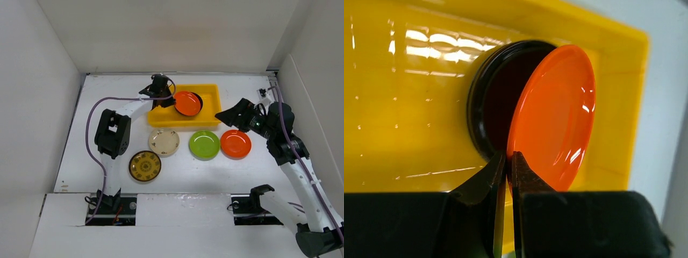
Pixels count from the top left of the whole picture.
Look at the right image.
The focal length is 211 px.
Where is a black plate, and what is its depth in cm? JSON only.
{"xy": [491, 96], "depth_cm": 19.4}
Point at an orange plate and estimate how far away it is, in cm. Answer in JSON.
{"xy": [554, 118], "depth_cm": 20.1}
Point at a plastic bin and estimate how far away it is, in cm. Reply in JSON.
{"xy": [408, 107], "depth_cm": 18.7}
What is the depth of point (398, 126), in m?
0.185
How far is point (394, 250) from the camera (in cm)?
2.9
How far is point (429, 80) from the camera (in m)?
0.191
